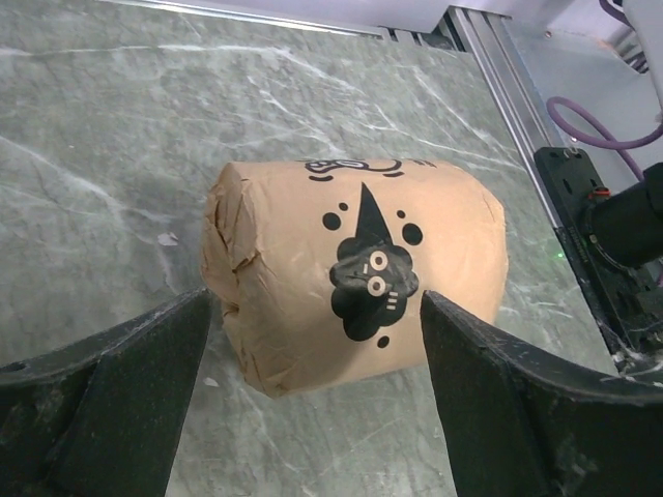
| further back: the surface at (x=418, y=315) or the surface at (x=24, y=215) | The surface at (x=24, y=215). |
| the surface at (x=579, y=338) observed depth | 0.317 metres. |
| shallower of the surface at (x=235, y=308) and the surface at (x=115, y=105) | The surface at (x=235, y=308). |
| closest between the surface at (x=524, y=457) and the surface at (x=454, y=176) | The surface at (x=524, y=457). |
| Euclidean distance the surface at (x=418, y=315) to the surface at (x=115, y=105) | 0.234 metres. |
